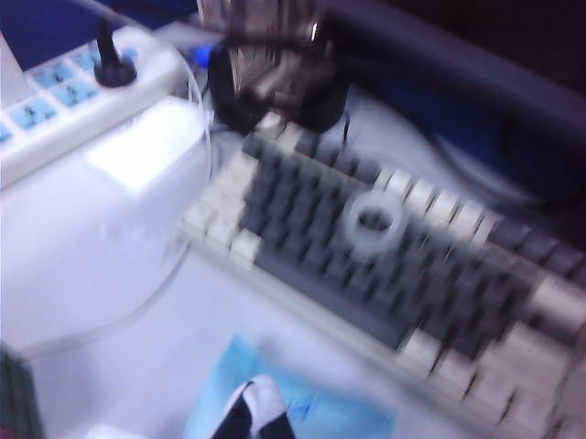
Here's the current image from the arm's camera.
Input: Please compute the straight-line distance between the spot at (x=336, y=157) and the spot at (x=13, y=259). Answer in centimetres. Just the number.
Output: 27.5
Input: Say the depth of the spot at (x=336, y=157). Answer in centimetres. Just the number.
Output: 34.9
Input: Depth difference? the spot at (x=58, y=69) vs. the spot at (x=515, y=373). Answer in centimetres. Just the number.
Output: 15.6
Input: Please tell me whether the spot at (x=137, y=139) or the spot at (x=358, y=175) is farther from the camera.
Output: spot at (x=137, y=139)
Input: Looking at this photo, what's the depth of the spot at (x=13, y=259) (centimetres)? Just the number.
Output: 33.6
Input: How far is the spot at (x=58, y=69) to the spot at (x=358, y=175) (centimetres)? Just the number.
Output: 32.1
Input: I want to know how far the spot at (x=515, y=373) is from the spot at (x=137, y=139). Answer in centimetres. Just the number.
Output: 37.1
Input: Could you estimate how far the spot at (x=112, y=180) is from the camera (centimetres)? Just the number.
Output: 38.6
